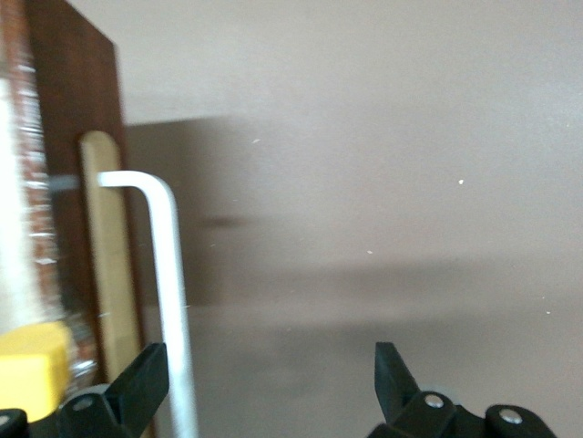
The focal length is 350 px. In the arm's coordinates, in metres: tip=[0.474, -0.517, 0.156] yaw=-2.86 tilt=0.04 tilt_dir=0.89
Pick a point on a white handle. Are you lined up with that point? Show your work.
White handle: at (158, 195)
Spot straight below the gripper: (288, 271)
Gap right in the picture ~ -0.056 m
Gap up in the picture ~ 0.076 m
Picture right, in the arm's axes = (cos(yaw), sin(yaw)) = (cos(-2.86), sin(-2.86)) = (-0.961, -0.278)
Picture up, in the arm's axes = (-sin(yaw), cos(yaw)) = (0.278, -0.961)
Move = gap right * picture right + gap up * picture up = -0.056 * (-0.961, -0.278) + 0.076 * (0.278, -0.961) = (0.075, -0.057) m
New position = tip + move = (0.474, -0.517) + (0.075, -0.057) = (0.549, -0.574) m
Length of the move = sqrt(0.075**2 + (-0.057)**2) = 0.094 m
Lined up (within 0.02 m)? 0.094 >= 0.02, so no
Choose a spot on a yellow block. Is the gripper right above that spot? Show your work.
Yellow block: at (33, 350)
Spot straight below the gripper: (288, 271)
Gap right in the picture ~ -0.091 m
Gap up in the picture ~ 0.017 m, ignoring height (the point only appears below the landing spot because of the viewpoint)
Picture right, in the arm's axes = (cos(yaw), sin(yaw)) = (cos(-2.86), sin(-2.86)) = (-0.961, -0.278)
Picture up, in the arm's axes = (-sin(yaw), cos(yaw)) = (0.278, -0.961)
Move = gap right * picture right + gap up * picture up = -0.091 * (-0.961, -0.278) + 0.017 * (0.278, -0.961) = (0.092, 0.009) m
New position = tip + move = (0.474, -0.517) + (0.092, 0.009) = (0.566, -0.508) m
Length of the move = sqrt(0.092**2 + 0.009**2) = 0.092 m
Lined up (within 0.02 m)? 0.092 >= 0.02, so no
